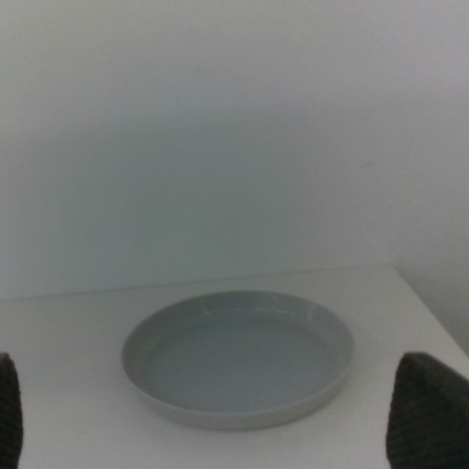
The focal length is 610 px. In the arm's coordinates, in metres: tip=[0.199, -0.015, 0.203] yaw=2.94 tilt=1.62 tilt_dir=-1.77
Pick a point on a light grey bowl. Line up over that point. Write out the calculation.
Light grey bowl: at (239, 357)
Spot straight below the gripper: below the image
Offset right in the image: about 0.027 m
Offset up in the image: about 0.352 m
Image right, in the arm's axes = (cos(yaw), sin(yaw)) = (cos(2.94), sin(2.94)) = (-0.980, 0.200)
Image up, in the arm's axes = (-sin(yaw), cos(yaw)) = (-0.200, -0.980)
Move = offset right * image right + offset up * image up = 0.027 * (-0.980, 0.200) + 0.352 * (-0.200, -0.980) = (-0.097, -0.340) m
New position = tip + move = (0.199, -0.015) + (-0.097, -0.340) = (0.102, -0.355) m
Length of the move = sqrt((-0.097)^2 + (-0.340)^2) = 0.354 m
Already lined up (within 0.02 m)? 0.354 >= 0.02, so no
